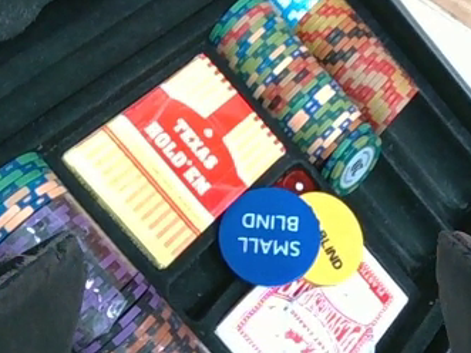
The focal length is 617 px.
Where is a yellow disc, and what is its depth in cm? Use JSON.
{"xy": [343, 243], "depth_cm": 31.1}
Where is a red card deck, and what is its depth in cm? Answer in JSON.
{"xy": [180, 158], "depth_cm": 28.6}
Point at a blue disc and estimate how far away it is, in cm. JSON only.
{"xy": [271, 237], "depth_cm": 29.1}
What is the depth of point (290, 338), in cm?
28.4
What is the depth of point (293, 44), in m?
0.316
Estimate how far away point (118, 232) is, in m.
0.265
